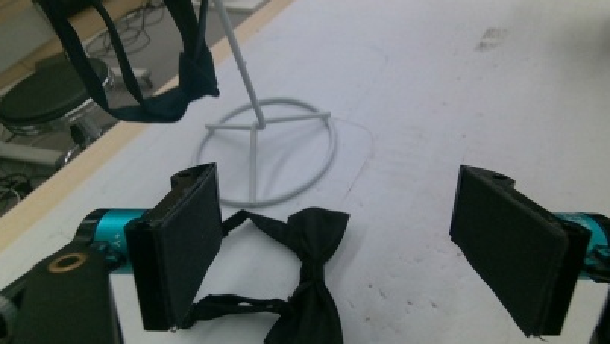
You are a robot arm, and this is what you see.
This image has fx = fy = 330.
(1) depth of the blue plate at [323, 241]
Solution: The camera can't see the blue plate from here.
(2) At what distance from the camera does the table at [415, 137] appear?
Solution: Roughly 0.288 m from the viewpoint.
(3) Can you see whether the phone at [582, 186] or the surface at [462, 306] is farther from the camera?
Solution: I don't see any phone in this image.
(4) What is the depth value of the surface at [308, 125]?
Solution: The surface at [308, 125] sits about 0.321 m away.
(5) From where this photo was taken, how far away is the surface at [367, 5]?
Solution: Estimated at 0.460 m.
